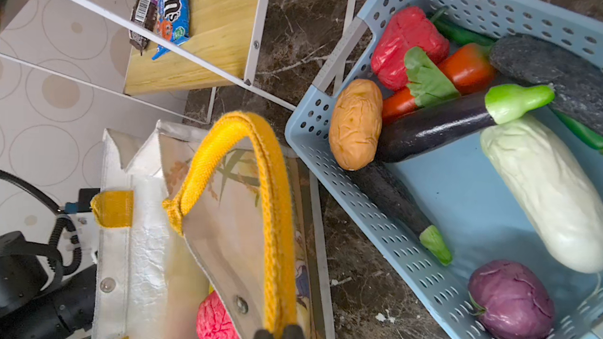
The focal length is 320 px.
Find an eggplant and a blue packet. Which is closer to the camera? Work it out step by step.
Eggplant: at (428, 128), depth ~ 29.2 cm
Blue packet: at (174, 12), depth ~ 39.8 cm
Depths: 29.2 < 39.8
Answer: eggplant
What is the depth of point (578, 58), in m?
0.237
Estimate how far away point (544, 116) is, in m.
0.276
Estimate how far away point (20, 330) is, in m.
0.323
